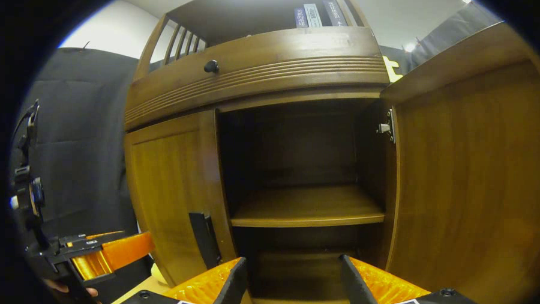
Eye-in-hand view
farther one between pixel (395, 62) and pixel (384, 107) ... pixel (395, 62)
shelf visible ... YES
